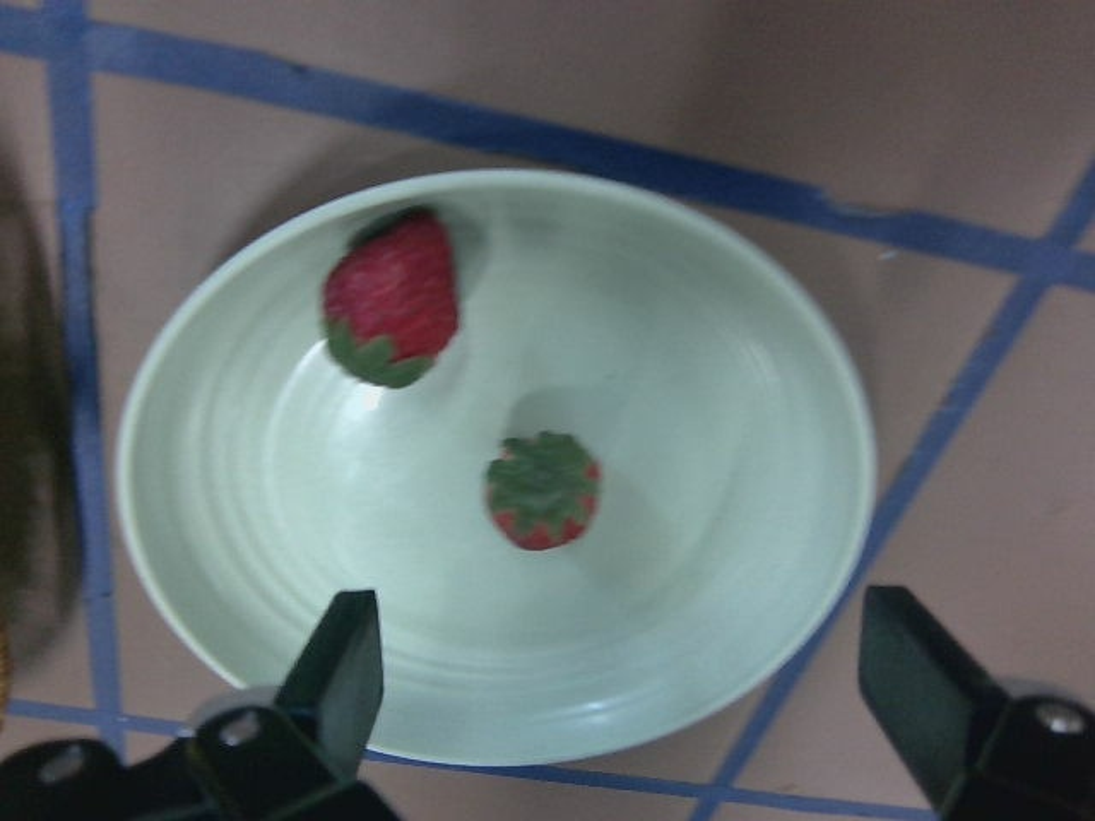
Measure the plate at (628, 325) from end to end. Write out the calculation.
True span ≈ 18.9 cm
Edge pixels: (118, 466), (873, 466)
Span in the image = 873 − 118 = 755 px
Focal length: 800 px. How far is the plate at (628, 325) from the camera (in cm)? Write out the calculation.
Depth = focal length × true span / span in the image = 800 × 18.9 / 755 = 20.0 cm
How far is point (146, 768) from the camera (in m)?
0.100
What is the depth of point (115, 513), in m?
0.240
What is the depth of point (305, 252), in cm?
17.5
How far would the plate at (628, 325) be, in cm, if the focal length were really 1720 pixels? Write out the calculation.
Depth = focal length × true span / span in the image = 1720 × 18.9 / 755 = 43.1 cm
